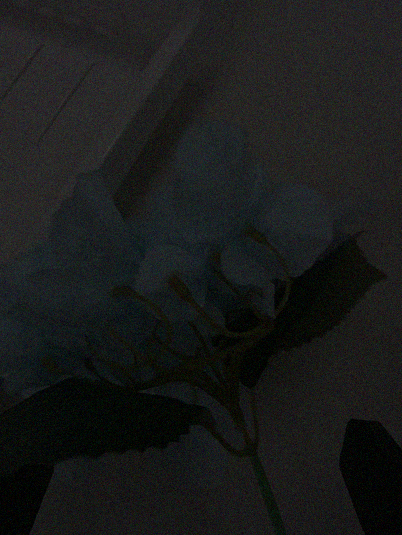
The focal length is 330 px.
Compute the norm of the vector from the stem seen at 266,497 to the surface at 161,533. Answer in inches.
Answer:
2.2 inches
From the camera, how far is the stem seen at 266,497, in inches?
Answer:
6.4 inches
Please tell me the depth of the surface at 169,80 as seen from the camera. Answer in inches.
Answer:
7.9 inches
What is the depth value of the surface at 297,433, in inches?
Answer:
6.7 inches
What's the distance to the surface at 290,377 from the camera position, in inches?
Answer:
7.0 inches
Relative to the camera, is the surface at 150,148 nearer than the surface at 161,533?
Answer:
no
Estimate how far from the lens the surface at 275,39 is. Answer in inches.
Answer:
9.3 inches
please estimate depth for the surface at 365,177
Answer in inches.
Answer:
8.0 inches
